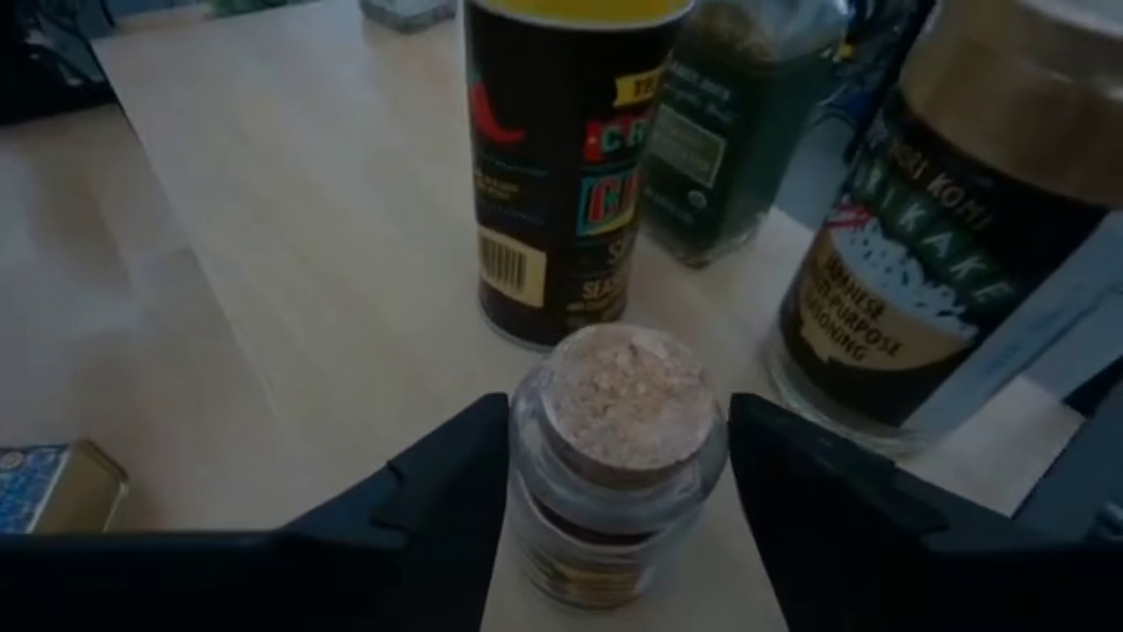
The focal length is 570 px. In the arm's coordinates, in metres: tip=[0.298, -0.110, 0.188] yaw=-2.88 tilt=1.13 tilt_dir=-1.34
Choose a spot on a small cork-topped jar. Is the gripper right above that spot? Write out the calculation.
Small cork-topped jar: at (615, 460)
Where the gripper would land: (620, 414)
Error right in the image ≈ -0.004 m
Error up in the image ≈ -0.018 m
Image right, in the arm's axes = (cos(yaw), sin(yaw)) = (cos(-2.88), sin(-2.88)) = (-0.966, -0.259)
Image up, in the arm's axes = (-sin(yaw), cos(yaw)) = (0.259, -0.966)
Move = error right * image right + error up * image up = -0.004 * (-0.966, -0.259) + (-0.018) * (0.259, -0.966) = (-0.001, 0.018) m
New position = tip + move = (0.298, -0.110) + (-0.001, 0.018) = (0.297, -0.092) m
Length of the move = sqrt((-0.001)^2 + 0.018^2) = 0.018 m
Lined up (within 0.02 m)? 0.018 < 0.02, so yes
